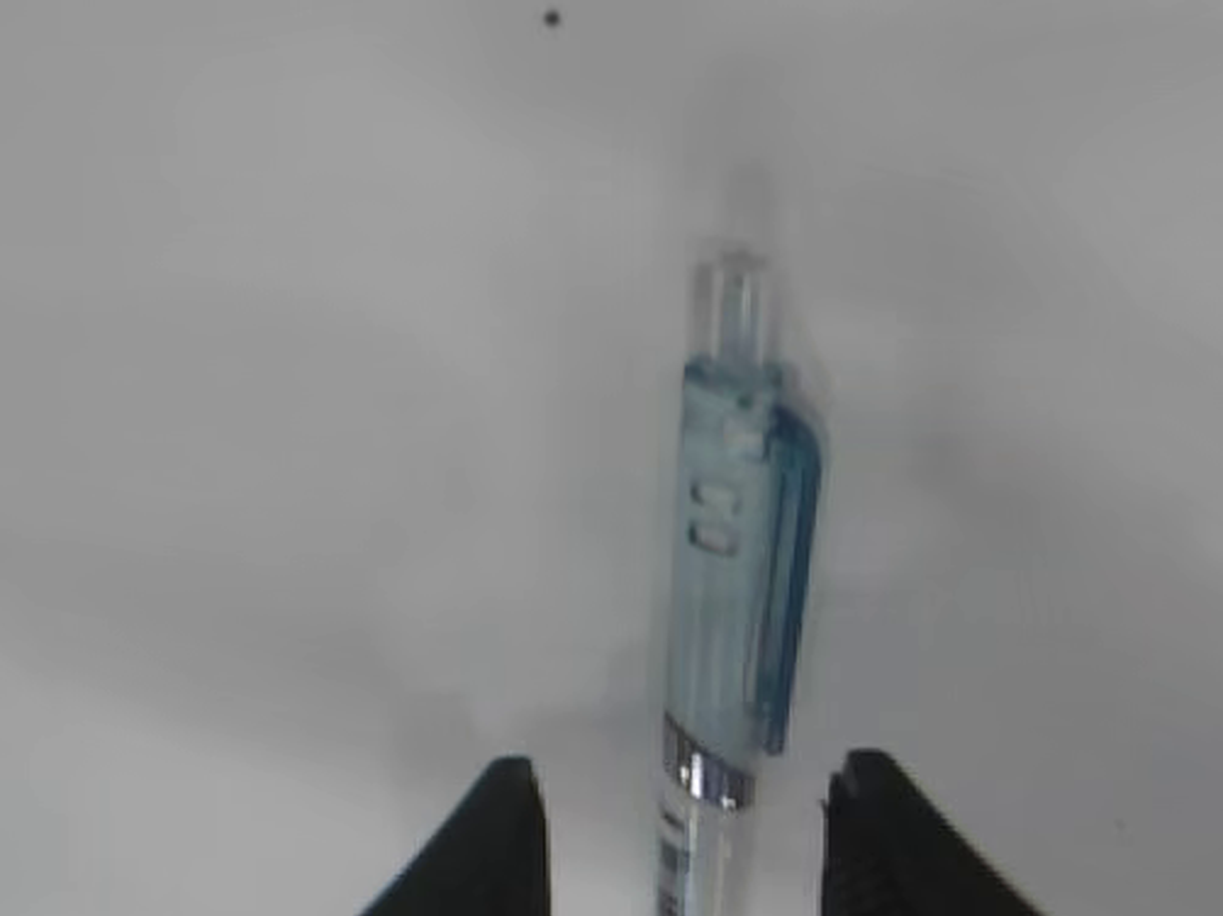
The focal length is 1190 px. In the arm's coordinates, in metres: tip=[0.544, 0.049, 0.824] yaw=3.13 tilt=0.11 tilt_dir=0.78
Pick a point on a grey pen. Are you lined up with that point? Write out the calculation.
Grey pen: pixel (746, 493)
Spot straight below the gripper: (688, 676)
Error right in the image ≈ 0.007 m
Error up in the image ≈ 0.023 m
Image right, in the arm's axes = (cos(yaw), sin(yaw)) = (cos(3.13), sin(3.13)) = (-1.000, 0.012)
Image up, in the arm's axes = (-sin(yaw), cos(yaw)) = (-0.012, -1.000)
Move = error right × image right + error up × image up = 0.007 × (-1.000, 0.012) + 0.023 × (-0.012, -1.000) = (-0.007, -0.023) m
Goal = tip + move = (0.544, 0.049) + (-0.007, -0.023) = (0.537, 0.026) m
Length of the move = √((-0.007)² + (-0.023)²) = 0.024 m
Lined up (within 0.02 m)? 0.024 ≥ 0.02, so no
